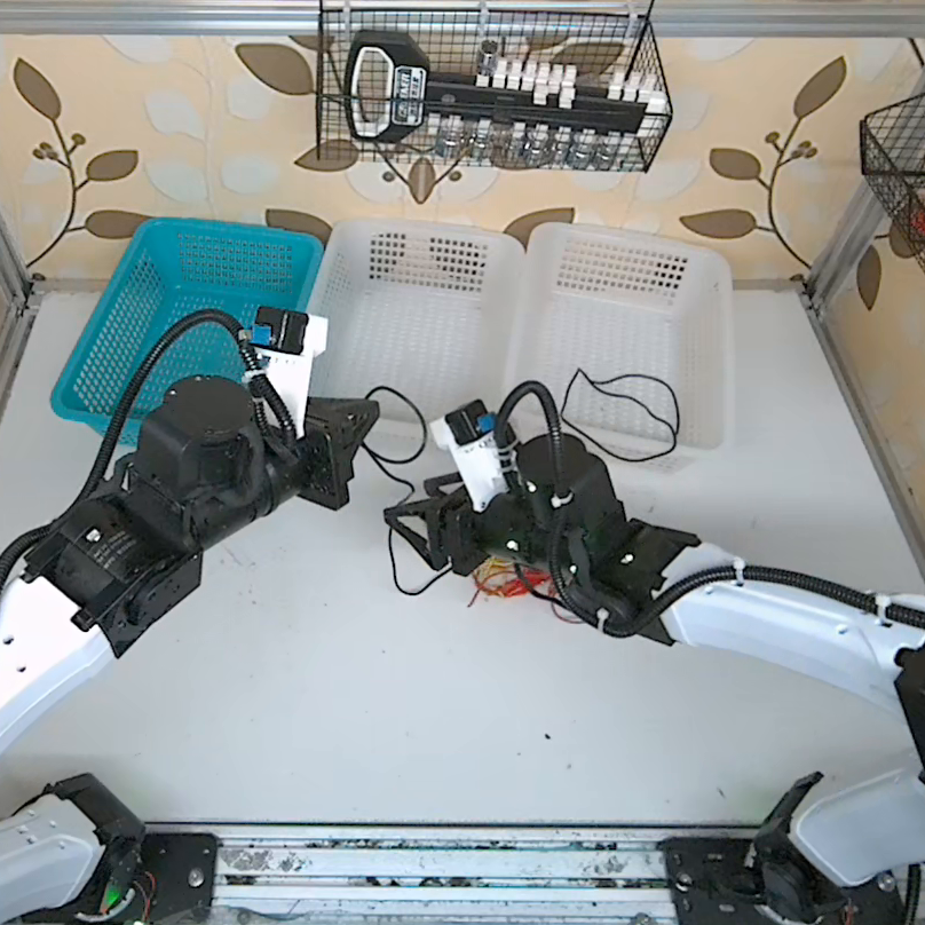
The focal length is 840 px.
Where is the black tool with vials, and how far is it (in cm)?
(522, 109), 83.8 cm
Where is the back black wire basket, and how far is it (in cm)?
(417, 68), 83.4 cm
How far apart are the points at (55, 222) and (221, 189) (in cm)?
25.3
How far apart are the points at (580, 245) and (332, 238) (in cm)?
33.9
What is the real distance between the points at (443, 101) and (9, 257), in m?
0.694
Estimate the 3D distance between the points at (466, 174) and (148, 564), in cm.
77.2
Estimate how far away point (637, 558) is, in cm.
65.2
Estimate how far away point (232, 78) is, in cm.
100.4
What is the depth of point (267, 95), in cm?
102.0
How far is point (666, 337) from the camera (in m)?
1.165
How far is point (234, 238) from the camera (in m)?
1.171
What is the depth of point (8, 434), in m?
1.084
